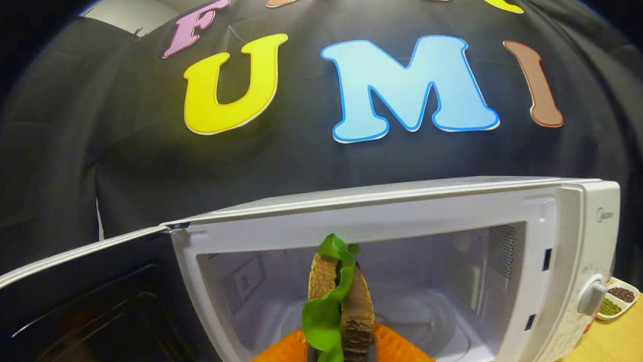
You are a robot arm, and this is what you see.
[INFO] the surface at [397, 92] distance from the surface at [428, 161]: 17.5 cm
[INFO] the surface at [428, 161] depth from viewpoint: 45.2 cm
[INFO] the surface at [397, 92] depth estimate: 46.9 cm
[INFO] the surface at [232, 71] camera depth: 56.3 cm
